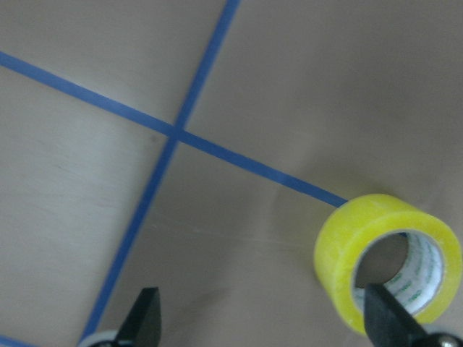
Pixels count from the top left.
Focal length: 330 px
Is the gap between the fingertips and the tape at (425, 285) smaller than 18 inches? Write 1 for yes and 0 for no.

1

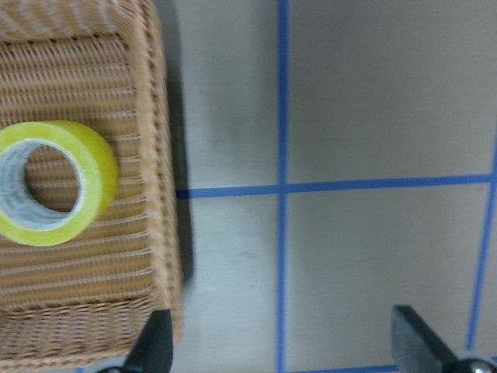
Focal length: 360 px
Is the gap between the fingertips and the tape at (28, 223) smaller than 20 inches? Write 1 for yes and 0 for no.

1

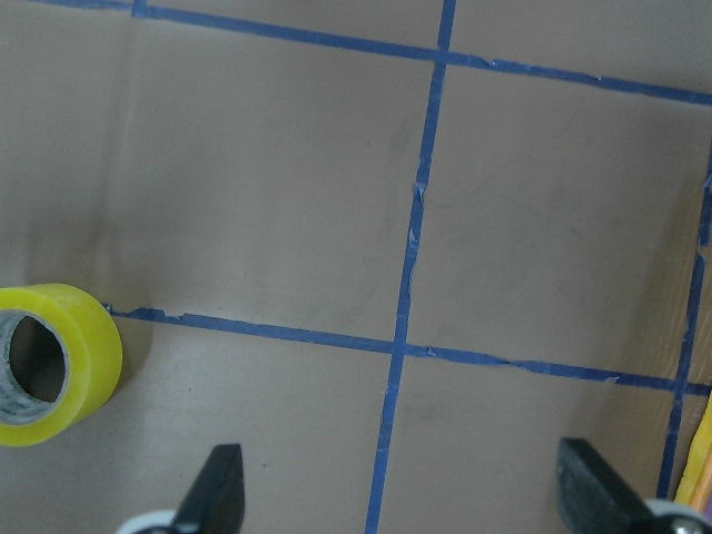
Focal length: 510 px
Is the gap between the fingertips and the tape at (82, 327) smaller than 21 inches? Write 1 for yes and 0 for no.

1

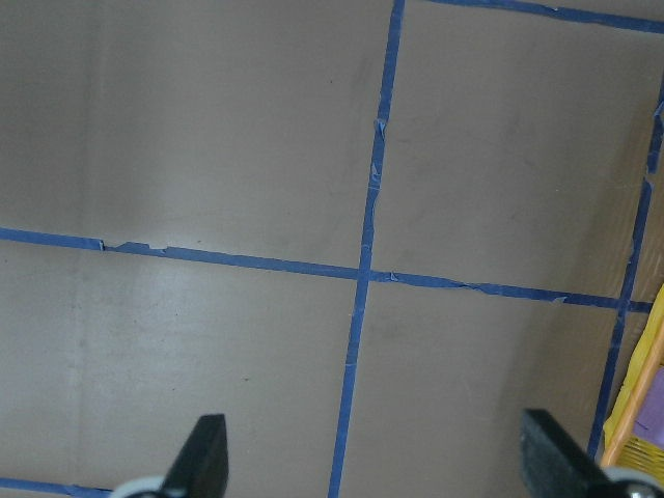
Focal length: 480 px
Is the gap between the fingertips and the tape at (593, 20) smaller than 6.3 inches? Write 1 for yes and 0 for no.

0

